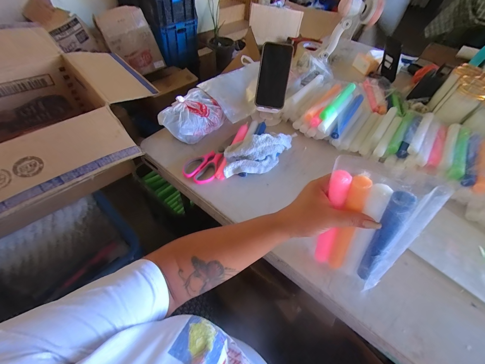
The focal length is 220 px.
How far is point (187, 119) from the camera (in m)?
0.532
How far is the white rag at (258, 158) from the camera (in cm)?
52.9
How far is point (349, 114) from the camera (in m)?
0.597
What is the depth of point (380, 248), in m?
0.297
